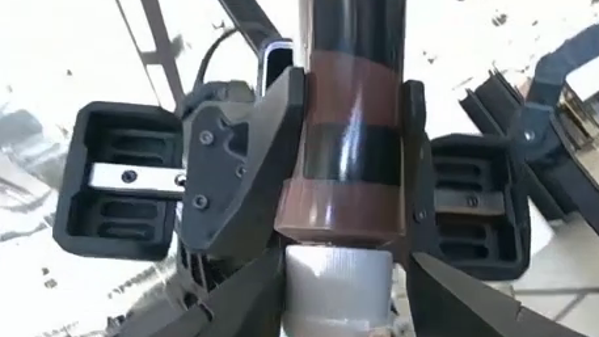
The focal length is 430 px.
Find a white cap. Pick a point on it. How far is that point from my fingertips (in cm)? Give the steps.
Where the fingertips would meet: at (347, 268), depth: about 11.0 cm
White cap: at (337, 315), depth: about 9.3 cm
Ahead = object depth - fingertip depth = 9.3 - 11.0 = -1.7 cm
Right of the fingertips: about -0.4 cm
Down from the fingertips: about 0.8 cm
Straight-line distance = sqrt(ahead^2 + right^2 + down^2) = sqrt((-1.7)^2 + (-0.4)^2 + 0.8^2) = 1.9 cm
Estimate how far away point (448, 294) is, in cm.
8.1
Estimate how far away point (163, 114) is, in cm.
17.2
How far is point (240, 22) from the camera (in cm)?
55.0
